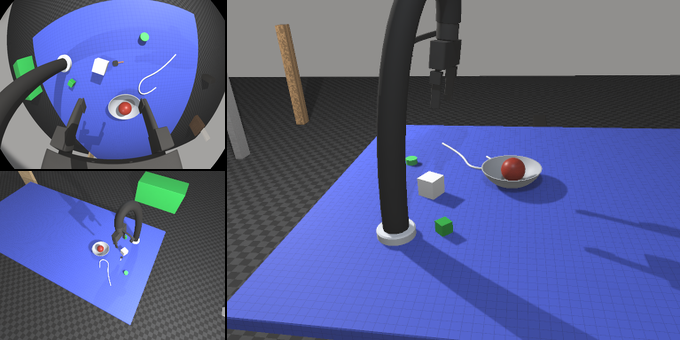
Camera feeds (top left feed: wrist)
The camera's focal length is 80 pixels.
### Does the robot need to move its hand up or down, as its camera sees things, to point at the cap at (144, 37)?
Up.

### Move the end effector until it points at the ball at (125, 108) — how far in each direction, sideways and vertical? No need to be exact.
6 cm right / 18 cm down.

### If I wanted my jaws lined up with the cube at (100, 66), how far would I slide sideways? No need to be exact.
5 cm left.

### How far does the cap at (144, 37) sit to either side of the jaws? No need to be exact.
12 cm right.

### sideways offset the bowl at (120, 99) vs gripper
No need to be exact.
4 cm right.

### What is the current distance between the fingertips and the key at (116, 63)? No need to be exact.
Approx. 23 cm.

